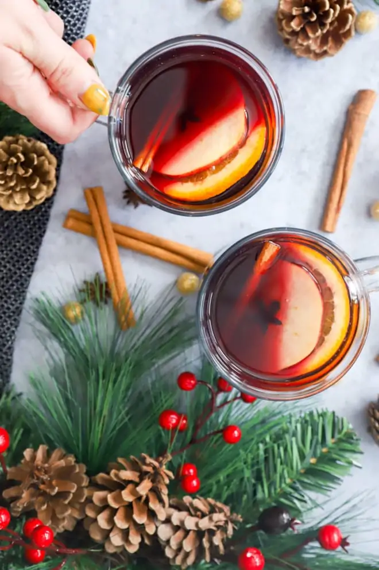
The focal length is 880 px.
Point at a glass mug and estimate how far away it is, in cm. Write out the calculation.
Pixel: (197, 124)
Endpoints: (166, 211), (226, 40)
Span in the image = sqrt((226 - 166)**2 + (211 - 40)**2) = 181 px
True span ~ 9.2 cm
Depth = focal length * true span / span in the image = 880 * 9.2 / 181 = 44.7 cm
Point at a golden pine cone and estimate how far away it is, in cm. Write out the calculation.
Pixel: (128, 503)
Endpoints: (105, 549), (153, 459)
Span in the image = sqrt((153 - 105)**2 + (549 - 459)**2) = 102 px
True span ~ 4.9 cm
Depth = focal length * true span / span in the image = 880 * 4.9 / 102 = 42.3 cm
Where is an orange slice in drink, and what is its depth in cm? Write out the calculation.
Pixel: (330, 309)
Endpoints: (323, 364), (325, 257)
Span in the image = sqrt((325 - 323)**2 + (364 - 257)**2) = 107 px
True span ~ 5.4 cm
Depth = focal length * true span / span in the image = 880 * 5.4 / 107 = 44.4 cm
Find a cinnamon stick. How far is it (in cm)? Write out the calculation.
Pixel: (153, 241)
Endpoints: (68, 211), (213, 261)
Span in the image = sqrt((213 - 68)**2 + (261 - 211)**2) = 153 px
True span ~ 8.4 cm
Depth = focal length * true span / span in the image = 880 * 8.4 / 153 = 48.3 cm
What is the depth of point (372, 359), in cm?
49.2
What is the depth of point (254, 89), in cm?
45.2
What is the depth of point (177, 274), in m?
0.490
